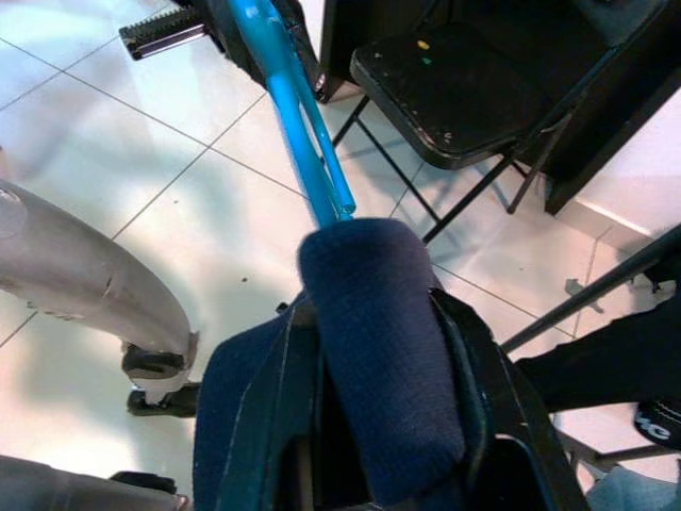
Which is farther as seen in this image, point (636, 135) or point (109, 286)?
point (636, 135)

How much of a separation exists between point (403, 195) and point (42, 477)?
0.95 metres

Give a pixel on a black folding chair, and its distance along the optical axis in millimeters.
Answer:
(468,75), 912 millimeters

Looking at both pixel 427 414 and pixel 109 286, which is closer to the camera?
pixel 427 414

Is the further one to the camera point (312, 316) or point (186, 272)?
point (186, 272)

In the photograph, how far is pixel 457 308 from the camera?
8.7cm

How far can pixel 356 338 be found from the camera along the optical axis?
72mm

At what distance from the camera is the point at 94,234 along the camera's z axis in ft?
1.40

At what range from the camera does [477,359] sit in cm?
7.5

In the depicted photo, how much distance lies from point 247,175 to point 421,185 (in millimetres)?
471

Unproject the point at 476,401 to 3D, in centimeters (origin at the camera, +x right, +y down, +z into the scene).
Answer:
(2.1, 2.5, 6.8)

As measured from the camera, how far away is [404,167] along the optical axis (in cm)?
119.6

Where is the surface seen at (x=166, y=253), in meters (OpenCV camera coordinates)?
(-0.389, 0.015, 0.928)

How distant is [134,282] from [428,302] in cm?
45.7

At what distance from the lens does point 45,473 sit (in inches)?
13.81

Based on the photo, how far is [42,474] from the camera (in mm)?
347

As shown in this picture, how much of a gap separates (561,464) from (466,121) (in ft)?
2.79

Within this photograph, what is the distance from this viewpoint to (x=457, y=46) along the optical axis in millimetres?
962
